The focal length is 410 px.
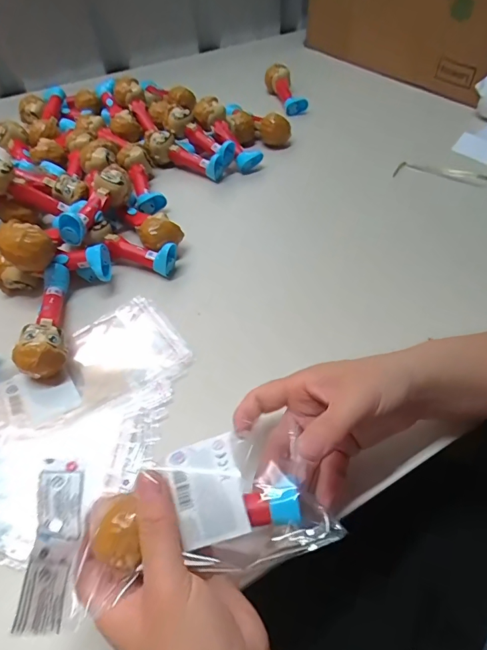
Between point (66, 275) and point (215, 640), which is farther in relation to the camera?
point (66, 275)

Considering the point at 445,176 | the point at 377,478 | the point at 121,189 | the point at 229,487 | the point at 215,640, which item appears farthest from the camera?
the point at 445,176

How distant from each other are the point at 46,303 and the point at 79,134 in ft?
1.036

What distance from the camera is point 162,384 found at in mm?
373

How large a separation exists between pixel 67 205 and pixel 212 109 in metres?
0.251

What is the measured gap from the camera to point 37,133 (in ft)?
2.019

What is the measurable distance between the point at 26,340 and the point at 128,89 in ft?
1.515

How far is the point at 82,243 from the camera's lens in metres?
0.455

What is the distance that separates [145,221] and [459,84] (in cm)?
67.1

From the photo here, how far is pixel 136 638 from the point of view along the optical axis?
0.208 m

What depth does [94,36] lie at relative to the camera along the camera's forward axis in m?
0.786

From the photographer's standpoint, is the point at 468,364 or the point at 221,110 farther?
the point at 221,110

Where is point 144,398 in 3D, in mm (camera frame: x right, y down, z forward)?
(-88, 65, 365)

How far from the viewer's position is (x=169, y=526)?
226 millimetres

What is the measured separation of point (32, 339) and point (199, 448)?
0.644 feet

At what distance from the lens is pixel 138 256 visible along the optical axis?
1.511 feet

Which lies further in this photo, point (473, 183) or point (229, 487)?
point (473, 183)

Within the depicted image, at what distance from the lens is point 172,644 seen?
201 millimetres

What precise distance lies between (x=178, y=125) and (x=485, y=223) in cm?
49.4

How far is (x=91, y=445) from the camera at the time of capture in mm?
336

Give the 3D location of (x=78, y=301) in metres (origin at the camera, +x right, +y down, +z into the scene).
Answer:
(-0.178, -0.026, 0.445)

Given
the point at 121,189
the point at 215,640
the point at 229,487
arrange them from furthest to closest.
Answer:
the point at 121,189
the point at 229,487
the point at 215,640

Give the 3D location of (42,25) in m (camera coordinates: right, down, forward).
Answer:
(-0.366, -0.545, 0.749)
